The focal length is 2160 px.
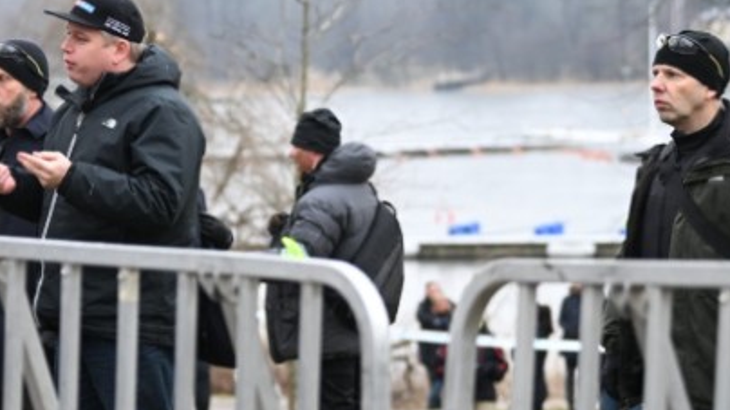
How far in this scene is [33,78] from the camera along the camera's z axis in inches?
282

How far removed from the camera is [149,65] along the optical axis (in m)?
6.41

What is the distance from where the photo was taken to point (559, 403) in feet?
88.9

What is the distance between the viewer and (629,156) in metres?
7.41

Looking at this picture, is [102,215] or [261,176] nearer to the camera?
[102,215]

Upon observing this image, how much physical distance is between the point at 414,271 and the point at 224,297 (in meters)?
41.9

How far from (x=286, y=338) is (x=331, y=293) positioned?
110 inches

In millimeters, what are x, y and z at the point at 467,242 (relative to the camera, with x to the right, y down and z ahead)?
(2349, 874, 50033)

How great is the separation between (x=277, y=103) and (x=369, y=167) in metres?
18.8

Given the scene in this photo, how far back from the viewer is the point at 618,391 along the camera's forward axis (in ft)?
19.1

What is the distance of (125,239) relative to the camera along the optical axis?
6245 millimetres

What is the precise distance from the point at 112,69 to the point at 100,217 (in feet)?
1.53

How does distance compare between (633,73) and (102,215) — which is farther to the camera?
(633,73)

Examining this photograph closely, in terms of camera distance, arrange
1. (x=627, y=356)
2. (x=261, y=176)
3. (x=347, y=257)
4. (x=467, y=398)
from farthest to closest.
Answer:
(x=261, y=176), (x=347, y=257), (x=627, y=356), (x=467, y=398)

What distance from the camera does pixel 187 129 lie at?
6263 mm

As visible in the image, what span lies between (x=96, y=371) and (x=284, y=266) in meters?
1.99

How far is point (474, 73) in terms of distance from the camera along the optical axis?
1649 inches

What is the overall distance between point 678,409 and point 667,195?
7.43ft

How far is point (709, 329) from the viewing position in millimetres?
5604

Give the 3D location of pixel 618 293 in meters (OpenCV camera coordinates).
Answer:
(0.45, 0.16, 3.87)

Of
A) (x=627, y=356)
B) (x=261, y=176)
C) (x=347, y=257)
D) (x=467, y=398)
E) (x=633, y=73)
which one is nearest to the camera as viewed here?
(x=467, y=398)

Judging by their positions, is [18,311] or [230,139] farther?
[230,139]

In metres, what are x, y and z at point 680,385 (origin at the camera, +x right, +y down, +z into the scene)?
(0.56, 0.32, 3.89)
